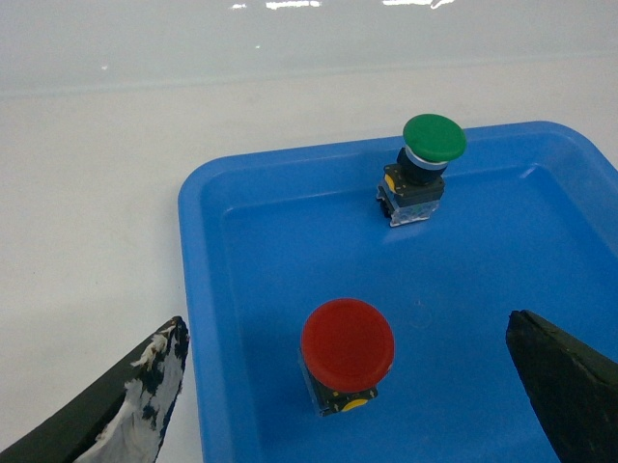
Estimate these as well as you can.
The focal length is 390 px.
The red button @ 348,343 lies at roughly 156 mm from the camera.
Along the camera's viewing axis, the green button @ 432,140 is 228 mm out.
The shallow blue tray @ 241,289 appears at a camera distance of 247 mm.
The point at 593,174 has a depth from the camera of 308 mm.
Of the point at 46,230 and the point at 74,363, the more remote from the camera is the point at 46,230.
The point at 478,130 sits 312 mm from the camera.
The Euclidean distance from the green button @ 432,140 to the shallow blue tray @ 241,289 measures 147 mm.
